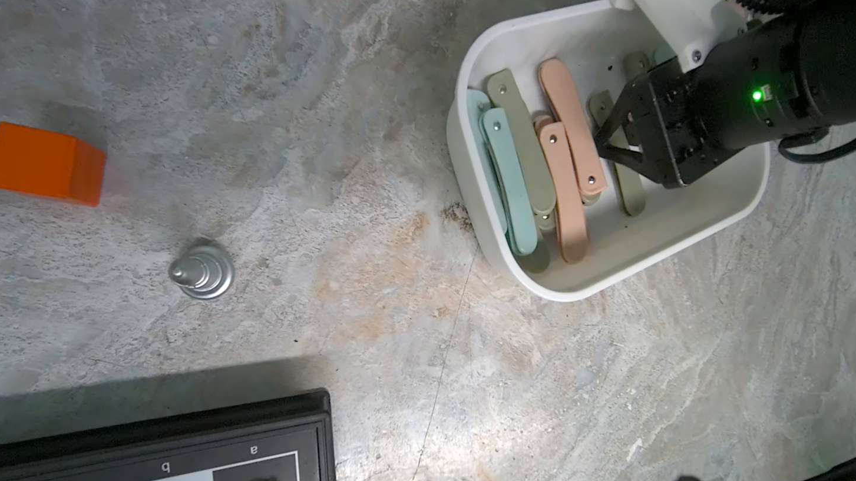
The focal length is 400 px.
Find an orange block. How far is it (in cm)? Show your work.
Position in the image: (47, 161)
Edge pixels: (42, 196), (54, 132)
Apparent size = √((54 − 42)² + (196 − 132)²) = 65 px
Real size ≈ 2.9 cm
Distance = focal length × real size ÷ apparent size = 400 × 2.9 ÷ 65 = 17.8 cm
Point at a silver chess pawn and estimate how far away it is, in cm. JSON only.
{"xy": [201, 272], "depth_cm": 19.9}
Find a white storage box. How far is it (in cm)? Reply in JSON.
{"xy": [616, 272], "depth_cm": 26.0}
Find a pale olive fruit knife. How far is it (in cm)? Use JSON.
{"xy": [631, 195], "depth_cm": 33.3}
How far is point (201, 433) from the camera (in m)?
0.202
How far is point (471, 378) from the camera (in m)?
0.293
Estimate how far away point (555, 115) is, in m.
0.301
